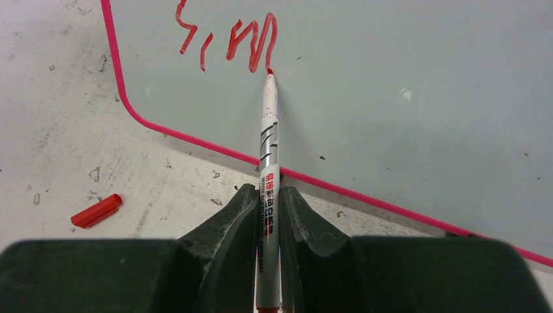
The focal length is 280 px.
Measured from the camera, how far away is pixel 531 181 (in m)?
0.156

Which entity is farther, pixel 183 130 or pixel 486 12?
pixel 183 130

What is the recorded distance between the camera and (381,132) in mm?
167

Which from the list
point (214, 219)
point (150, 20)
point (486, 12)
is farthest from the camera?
point (150, 20)

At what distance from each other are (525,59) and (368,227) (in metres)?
0.142

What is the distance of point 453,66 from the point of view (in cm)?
13.6

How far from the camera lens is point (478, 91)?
0.139m

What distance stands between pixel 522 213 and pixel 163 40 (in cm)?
24.3

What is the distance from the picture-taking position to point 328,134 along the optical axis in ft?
0.583

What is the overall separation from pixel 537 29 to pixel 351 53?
0.252 feet

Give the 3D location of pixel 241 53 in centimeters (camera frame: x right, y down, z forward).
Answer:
(-1.9, -6.0, 16.5)

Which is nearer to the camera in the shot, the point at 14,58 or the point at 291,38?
the point at 291,38

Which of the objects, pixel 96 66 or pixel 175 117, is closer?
pixel 175 117

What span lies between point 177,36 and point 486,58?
0.543ft

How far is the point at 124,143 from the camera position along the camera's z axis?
0.265 meters

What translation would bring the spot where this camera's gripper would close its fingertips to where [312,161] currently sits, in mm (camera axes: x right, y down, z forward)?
(29, -15, 44)

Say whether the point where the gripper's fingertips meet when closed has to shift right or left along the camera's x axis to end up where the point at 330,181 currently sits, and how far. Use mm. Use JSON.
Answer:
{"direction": "right", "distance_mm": 43}

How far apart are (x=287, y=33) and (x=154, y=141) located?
0.558ft

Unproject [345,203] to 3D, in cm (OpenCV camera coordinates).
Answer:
(5.7, 3.8, 22.6)

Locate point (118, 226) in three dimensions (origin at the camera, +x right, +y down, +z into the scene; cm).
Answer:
(-13.5, 6.1, 24.3)

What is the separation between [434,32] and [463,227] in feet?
0.424

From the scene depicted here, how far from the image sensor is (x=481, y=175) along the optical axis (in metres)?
0.162

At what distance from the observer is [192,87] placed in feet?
0.617

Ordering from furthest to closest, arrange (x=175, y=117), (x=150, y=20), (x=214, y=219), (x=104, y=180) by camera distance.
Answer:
(x=104, y=180) > (x=175, y=117) > (x=150, y=20) > (x=214, y=219)

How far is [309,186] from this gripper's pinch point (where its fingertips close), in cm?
9.0

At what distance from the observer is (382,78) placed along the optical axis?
14.9 cm

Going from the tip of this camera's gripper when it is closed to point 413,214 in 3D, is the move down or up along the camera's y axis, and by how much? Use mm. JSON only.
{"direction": "down", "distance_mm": 21}
